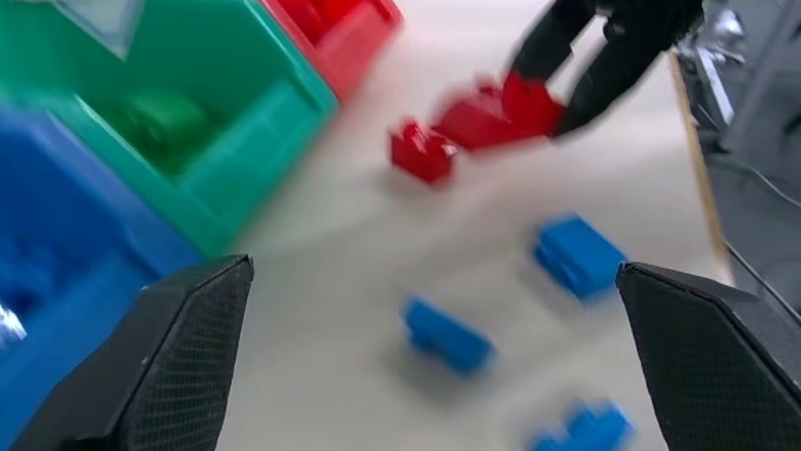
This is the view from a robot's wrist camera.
To get to the blue bin at (50, 200), must the blue block at (443, 337) move right or left in the picture?
=> Left
Say whether the blue block at (443, 337) appears up or down from the blue bin at (50, 200) in the image.
=> Down
So the gripper opens to 34 millimetres. Is the blue block at (443, 337) narrow enough for it? Reply YES or NO.
=> YES
